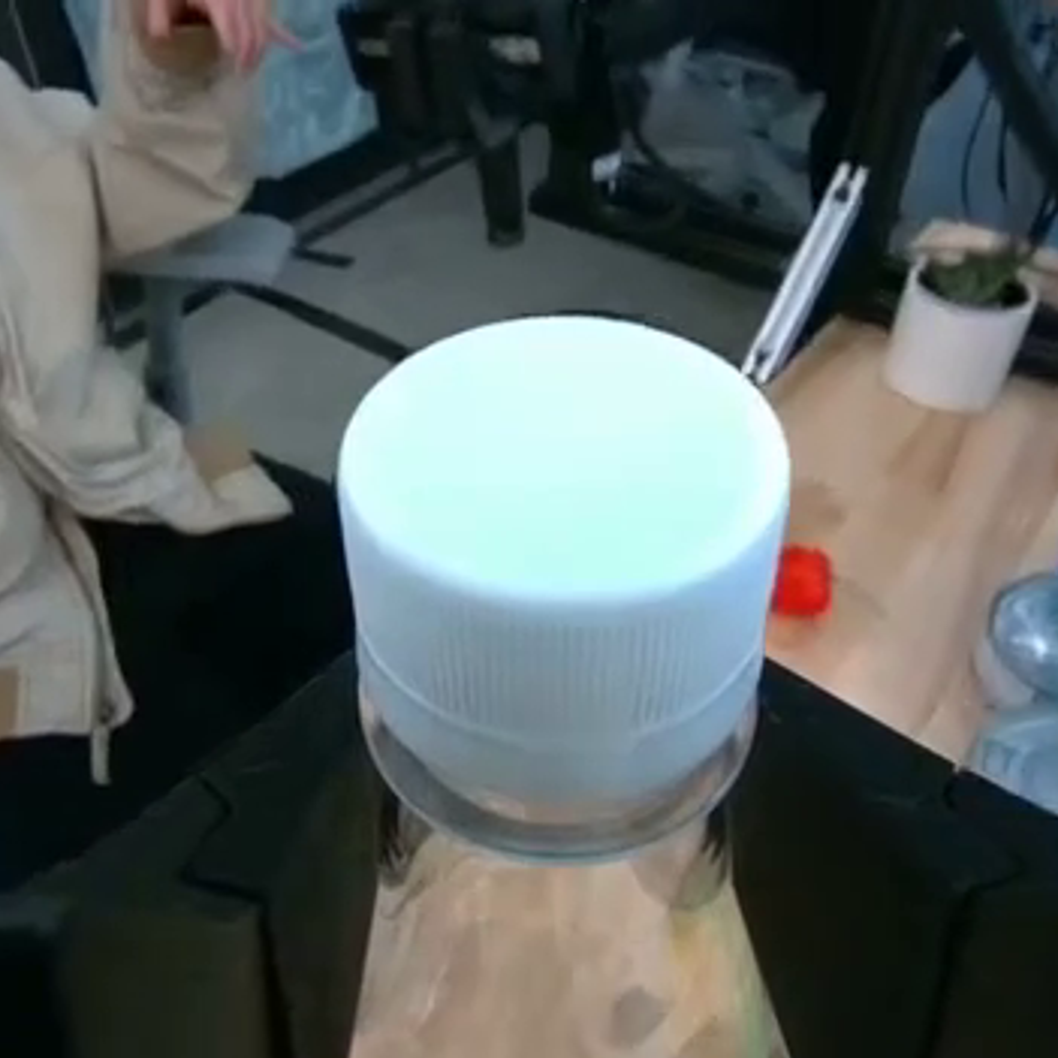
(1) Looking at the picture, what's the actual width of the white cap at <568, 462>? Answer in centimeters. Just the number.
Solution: 2.7
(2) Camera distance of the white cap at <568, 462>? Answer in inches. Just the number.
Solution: 2.5
